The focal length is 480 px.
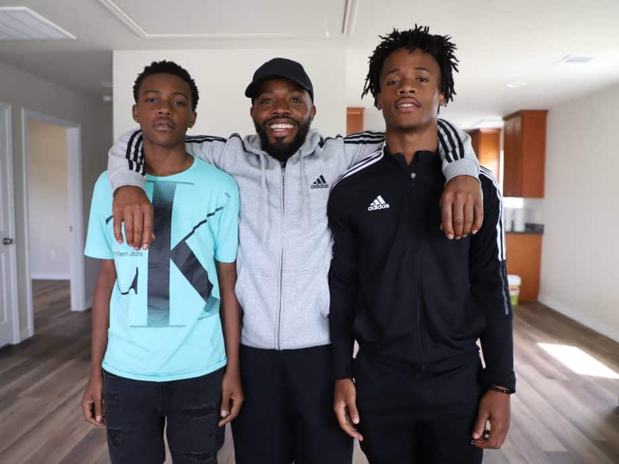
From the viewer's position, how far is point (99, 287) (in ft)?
4.65

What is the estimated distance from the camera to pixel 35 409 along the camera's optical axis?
3.09 m

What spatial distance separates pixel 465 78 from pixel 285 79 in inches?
148

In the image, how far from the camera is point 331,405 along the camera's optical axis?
4.76 ft

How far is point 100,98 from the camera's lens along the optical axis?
5.84m

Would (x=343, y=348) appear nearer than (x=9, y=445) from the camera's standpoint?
Yes

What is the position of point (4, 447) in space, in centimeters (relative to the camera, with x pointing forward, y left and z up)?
(261, 166, -117)

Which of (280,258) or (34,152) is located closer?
(280,258)

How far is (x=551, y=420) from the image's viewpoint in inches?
118

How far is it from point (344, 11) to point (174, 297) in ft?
7.68

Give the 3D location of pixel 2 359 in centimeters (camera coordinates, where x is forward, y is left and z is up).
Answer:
(403, 259, -108)

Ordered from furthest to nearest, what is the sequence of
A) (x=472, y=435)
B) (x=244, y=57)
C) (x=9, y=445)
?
(x=244, y=57)
(x=9, y=445)
(x=472, y=435)

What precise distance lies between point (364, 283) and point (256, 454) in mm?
635

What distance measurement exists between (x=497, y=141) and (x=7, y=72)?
7001 mm

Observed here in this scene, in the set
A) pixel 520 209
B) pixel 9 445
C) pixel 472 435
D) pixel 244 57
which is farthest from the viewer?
pixel 520 209

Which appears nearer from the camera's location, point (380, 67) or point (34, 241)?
point (380, 67)

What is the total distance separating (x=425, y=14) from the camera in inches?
119

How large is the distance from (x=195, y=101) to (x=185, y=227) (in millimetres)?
449

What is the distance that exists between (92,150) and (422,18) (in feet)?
14.3

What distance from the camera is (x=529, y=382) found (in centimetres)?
362

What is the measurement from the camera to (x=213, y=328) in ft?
4.51

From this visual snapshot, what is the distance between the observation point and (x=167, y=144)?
4.62 ft

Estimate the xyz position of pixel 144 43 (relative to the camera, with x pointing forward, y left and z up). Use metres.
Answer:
(3.64, 1.25, 1.43)
